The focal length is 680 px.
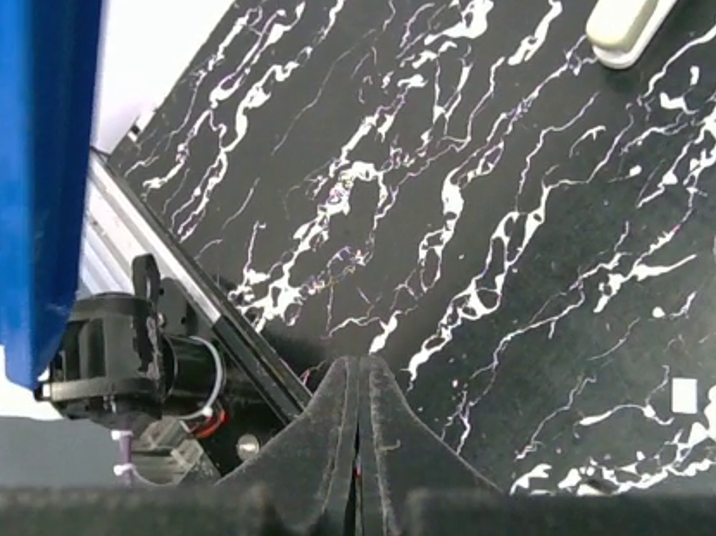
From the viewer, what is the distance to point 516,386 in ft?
1.392

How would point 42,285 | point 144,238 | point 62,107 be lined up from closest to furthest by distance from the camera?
point 62,107
point 42,285
point 144,238

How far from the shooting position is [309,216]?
538 mm

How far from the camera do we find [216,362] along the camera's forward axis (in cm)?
52.8

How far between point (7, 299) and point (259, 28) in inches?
20.62

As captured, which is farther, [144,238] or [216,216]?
[144,238]

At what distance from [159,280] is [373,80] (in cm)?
23.5

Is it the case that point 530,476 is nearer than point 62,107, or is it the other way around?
point 62,107

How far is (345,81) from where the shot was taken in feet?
1.813

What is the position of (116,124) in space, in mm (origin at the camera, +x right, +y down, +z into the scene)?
(-245, -145, 691)

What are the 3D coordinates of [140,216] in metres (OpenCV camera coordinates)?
(-0.205, -0.049, 0.641)

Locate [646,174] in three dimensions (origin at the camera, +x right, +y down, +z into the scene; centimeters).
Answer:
(17.8, -5.7, 41.5)

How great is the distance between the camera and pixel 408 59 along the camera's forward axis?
52.7 centimetres

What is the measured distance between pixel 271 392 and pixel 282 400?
12 mm

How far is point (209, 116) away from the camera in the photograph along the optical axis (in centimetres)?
62.3

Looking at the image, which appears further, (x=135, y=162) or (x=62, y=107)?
(x=135, y=162)

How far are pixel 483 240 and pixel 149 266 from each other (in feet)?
0.865

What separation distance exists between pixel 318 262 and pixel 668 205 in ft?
0.822

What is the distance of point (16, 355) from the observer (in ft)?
0.535

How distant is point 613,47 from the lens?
16.26 inches

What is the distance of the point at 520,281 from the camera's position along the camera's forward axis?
1.444 ft

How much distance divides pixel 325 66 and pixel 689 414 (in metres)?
0.381

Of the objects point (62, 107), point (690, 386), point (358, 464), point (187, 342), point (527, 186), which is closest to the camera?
point (358, 464)
